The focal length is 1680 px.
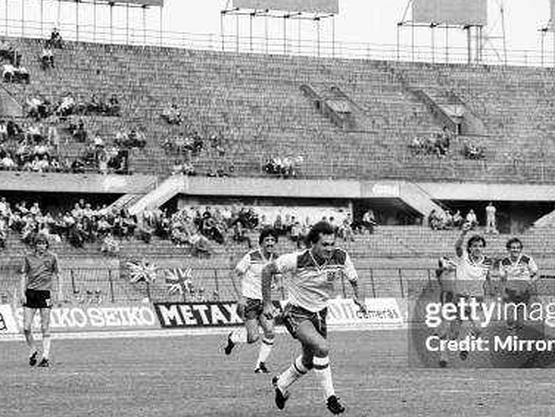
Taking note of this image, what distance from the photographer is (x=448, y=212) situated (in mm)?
68639

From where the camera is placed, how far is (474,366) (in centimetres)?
2612

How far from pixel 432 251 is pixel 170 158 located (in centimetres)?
1126

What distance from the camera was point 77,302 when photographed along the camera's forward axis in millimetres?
46315

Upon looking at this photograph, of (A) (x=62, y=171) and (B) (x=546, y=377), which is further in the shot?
(A) (x=62, y=171)

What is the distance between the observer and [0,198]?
63.6 metres

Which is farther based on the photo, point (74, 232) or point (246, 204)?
point (246, 204)

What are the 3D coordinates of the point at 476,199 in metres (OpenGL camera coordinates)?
(8.60, 0.38, -72.60)

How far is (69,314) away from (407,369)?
20.7 m

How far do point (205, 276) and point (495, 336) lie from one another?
83.8 ft

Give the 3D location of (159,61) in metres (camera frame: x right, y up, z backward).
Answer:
(-5.22, 6.53, -74.87)

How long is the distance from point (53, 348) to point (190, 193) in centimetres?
2855

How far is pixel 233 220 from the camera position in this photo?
200ft

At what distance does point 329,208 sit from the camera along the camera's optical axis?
227 feet

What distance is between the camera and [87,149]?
2523 inches

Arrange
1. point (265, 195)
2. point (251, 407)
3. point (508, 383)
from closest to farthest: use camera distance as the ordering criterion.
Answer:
point (251, 407) → point (508, 383) → point (265, 195)

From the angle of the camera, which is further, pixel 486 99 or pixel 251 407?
pixel 486 99

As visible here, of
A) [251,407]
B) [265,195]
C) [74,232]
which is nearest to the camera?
[251,407]

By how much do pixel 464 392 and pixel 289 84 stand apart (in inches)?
2230

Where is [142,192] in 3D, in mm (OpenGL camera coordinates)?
(-5090, 608, -63435)

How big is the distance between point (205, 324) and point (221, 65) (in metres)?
30.0

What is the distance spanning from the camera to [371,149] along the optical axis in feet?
237

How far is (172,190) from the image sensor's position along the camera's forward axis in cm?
6393
